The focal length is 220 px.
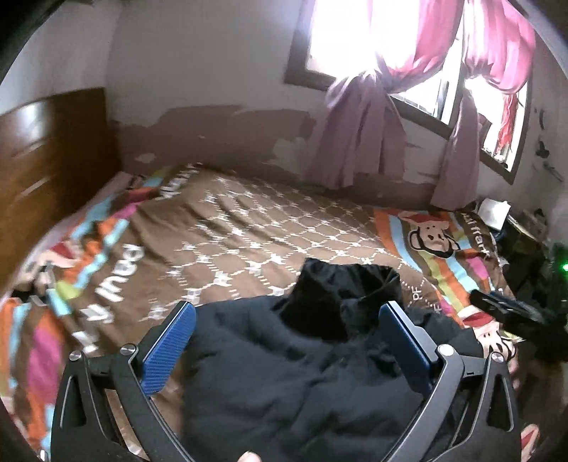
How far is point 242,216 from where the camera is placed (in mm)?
601

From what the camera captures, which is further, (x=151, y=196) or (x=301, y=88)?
(x=301, y=88)

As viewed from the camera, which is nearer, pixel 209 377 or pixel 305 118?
pixel 209 377

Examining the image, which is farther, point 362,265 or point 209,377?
point 362,265

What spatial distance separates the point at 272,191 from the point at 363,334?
0.614 m

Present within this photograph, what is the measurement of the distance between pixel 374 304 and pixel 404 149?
0.834 m

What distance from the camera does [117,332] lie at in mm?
261

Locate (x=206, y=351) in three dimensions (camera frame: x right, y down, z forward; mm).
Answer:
(-100, 140, 235)

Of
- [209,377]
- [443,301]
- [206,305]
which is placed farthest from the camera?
[443,301]

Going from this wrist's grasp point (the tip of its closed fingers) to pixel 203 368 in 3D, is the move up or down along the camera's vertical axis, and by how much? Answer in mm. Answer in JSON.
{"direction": "down", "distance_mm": 120}

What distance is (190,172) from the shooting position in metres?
0.697

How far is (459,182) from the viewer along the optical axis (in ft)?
2.885

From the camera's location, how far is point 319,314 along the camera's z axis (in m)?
0.337

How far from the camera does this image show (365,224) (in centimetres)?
76.0

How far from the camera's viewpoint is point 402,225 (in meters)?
0.828

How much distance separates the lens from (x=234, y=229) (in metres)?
0.560

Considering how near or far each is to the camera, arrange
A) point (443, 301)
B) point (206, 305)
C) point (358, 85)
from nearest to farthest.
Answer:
point (206, 305) → point (443, 301) → point (358, 85)

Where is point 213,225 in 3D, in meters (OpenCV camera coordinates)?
(-0.192, -0.036, 0.553)

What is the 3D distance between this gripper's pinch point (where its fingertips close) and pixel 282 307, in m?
0.217

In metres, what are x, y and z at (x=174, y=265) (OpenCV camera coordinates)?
(-0.227, 0.052, 0.400)

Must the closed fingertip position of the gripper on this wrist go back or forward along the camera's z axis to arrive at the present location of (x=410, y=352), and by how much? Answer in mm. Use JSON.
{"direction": "back", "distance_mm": 60}

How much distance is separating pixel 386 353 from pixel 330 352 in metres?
0.096

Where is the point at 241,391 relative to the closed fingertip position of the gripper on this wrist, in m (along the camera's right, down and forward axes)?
(-0.052, 0.144, 0.077)

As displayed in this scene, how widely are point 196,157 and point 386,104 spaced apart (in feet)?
2.903

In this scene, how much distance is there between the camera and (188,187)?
61.6 cm

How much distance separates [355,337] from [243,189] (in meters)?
0.566

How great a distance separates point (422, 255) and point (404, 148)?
0.505 meters
